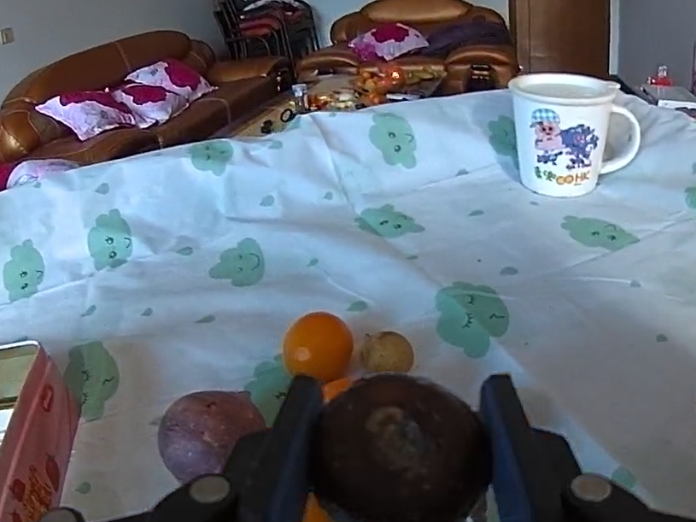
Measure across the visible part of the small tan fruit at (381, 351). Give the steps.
Real span ≈ 2.8 cm
Edges: (359, 351), (413, 351)
Apparent span = 413 - 359 = 54 px
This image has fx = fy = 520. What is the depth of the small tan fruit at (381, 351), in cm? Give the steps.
Depth = focal length * real span / apparent span = 520 * 2.8 / 54 = 27.0 cm
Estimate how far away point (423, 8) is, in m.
3.771
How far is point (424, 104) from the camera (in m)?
0.538
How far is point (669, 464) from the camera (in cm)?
20.2
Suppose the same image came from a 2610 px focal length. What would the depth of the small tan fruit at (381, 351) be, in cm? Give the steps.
Depth = focal length * real span / apparent span = 2610 * 2.8 / 54 = 135.3 cm
